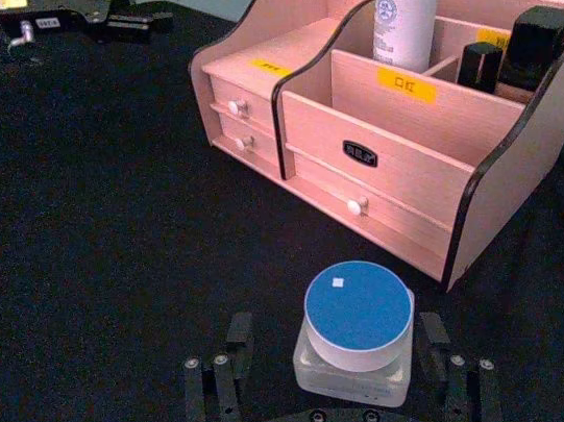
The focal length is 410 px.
> To grasp the blue lid located at <357, 302>, what opening width is needed, in cm?
5.2
> Estimate the distance between the camera and the blue lid located at <357, 302>. Answer in cm.
20.3
